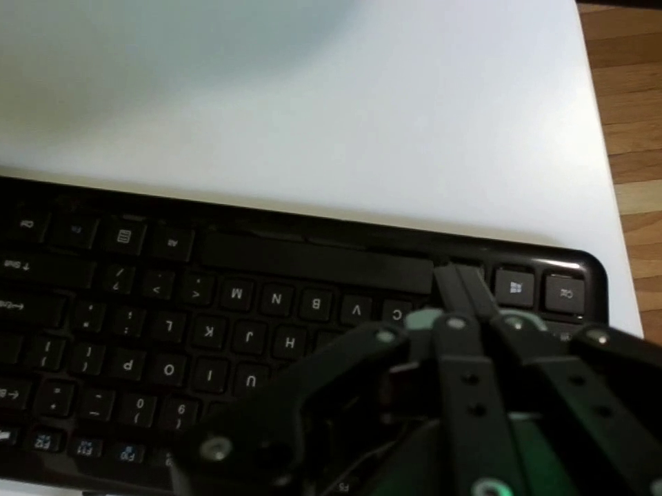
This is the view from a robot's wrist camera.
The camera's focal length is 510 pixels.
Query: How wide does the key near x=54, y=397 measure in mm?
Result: Approx. 16mm
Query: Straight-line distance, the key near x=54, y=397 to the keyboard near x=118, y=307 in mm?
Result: Approx. 47mm
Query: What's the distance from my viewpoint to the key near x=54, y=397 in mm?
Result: Approx. 226mm
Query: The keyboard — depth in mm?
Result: Approx. 235mm
